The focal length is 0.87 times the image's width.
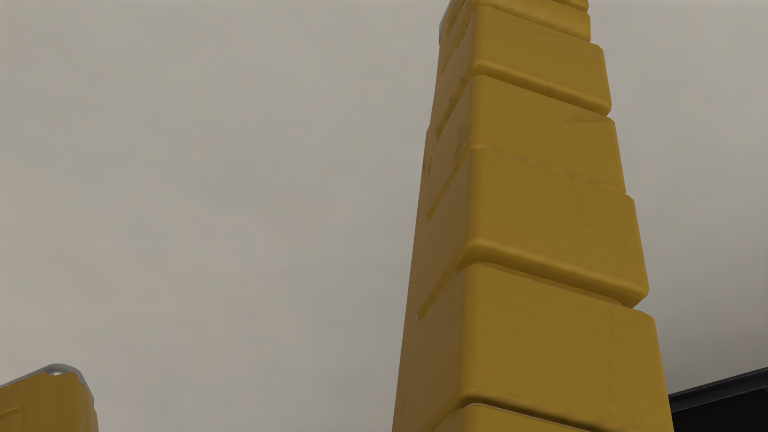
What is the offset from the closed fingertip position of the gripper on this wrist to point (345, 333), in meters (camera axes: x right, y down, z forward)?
(-0.017, 0.039, 0.224)

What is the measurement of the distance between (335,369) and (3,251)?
0.181 m

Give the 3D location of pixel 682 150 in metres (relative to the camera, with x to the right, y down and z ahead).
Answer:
(0.141, -0.031, 0.318)

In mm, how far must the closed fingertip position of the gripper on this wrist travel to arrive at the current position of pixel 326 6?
186

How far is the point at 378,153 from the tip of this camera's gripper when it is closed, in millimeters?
185

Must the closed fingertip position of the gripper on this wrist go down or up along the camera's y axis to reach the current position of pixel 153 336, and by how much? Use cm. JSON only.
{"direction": "down", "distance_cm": 4.1}

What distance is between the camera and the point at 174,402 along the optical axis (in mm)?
383

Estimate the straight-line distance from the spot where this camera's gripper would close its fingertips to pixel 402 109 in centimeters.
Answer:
18.3

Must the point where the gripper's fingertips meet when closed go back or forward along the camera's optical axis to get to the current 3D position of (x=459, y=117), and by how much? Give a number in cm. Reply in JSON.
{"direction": "back", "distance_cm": 6.8}

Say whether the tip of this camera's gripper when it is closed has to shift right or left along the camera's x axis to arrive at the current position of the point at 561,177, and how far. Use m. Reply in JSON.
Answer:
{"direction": "right", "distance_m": 0.021}

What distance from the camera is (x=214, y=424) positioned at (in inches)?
15.40

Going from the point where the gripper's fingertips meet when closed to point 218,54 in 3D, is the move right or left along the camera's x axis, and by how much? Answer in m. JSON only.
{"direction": "left", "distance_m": 0.069}

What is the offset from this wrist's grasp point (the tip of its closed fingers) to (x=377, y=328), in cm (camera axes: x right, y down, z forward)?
(0.1, 3.6, 22.3)

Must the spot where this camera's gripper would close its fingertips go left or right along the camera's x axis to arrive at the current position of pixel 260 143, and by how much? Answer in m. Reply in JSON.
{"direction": "left", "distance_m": 0.054}

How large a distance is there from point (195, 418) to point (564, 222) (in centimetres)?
37.2

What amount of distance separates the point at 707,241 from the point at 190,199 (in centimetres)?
25.9

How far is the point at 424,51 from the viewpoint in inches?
11.61

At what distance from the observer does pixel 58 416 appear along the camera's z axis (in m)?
0.124

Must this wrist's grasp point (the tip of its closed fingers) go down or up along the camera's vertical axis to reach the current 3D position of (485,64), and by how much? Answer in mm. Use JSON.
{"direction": "up", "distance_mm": 41}

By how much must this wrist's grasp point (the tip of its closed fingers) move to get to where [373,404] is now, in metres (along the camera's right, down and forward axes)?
(-0.002, 0.084, 0.247)
